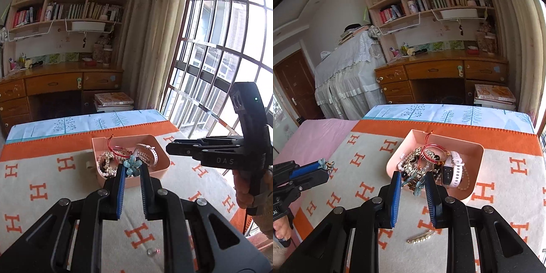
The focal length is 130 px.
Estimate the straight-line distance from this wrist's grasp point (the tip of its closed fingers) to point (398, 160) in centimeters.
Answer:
19.2

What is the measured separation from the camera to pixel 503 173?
0.734 ft

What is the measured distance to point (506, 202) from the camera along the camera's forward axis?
0.18 m

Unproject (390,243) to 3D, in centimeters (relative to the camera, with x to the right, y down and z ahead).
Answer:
(-4.0, 21.4, 19.0)

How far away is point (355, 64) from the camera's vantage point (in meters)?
1.30

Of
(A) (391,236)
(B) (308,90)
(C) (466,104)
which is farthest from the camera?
(B) (308,90)

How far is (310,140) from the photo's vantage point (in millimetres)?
982

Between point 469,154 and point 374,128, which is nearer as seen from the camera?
point 469,154

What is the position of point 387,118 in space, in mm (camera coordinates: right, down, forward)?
(-92, -74, 529)

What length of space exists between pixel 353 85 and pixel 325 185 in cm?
141.8

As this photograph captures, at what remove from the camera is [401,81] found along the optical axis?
125.2 centimetres

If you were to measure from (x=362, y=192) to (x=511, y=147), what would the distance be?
0.42m

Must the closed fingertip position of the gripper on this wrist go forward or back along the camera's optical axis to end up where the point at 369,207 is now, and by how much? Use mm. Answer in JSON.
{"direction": "back", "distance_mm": 61}

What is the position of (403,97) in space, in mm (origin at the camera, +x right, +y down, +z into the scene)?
(-72, -437, 1397)

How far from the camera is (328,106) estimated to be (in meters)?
2.07

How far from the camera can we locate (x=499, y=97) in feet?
1.99

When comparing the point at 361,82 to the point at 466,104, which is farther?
the point at 361,82

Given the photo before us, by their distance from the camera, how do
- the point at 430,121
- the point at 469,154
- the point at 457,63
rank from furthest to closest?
the point at 457,63
the point at 430,121
the point at 469,154

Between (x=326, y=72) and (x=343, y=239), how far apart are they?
2435 mm

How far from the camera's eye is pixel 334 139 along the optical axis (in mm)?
813

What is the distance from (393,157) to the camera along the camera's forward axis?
0.30 meters

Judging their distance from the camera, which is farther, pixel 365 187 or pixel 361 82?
pixel 361 82

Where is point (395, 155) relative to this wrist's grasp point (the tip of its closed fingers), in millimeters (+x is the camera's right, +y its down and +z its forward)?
(-37, 4, 177)

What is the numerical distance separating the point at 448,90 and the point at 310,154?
4.659 ft

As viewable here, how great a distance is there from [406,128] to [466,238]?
0.41 meters

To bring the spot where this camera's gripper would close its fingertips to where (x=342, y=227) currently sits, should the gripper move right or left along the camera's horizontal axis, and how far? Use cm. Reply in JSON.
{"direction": "left", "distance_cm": 4.0}

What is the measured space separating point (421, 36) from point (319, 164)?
1756 millimetres
